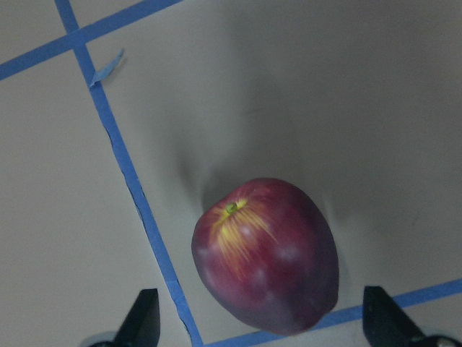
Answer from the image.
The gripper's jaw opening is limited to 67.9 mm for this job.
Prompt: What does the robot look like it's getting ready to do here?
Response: It seems to be getting ready to pick up the red fruit.

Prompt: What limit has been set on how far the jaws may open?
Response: The jaw opening is limited to 67.9 mm.

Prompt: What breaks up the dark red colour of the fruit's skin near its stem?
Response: A streaky yellowish patch

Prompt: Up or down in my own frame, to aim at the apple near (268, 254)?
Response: Up.

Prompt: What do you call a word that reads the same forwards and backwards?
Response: A palindrome

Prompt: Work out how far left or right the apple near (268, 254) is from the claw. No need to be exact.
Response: Right 5 millimetres.

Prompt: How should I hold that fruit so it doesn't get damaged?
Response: Gently, to avoid bruising it

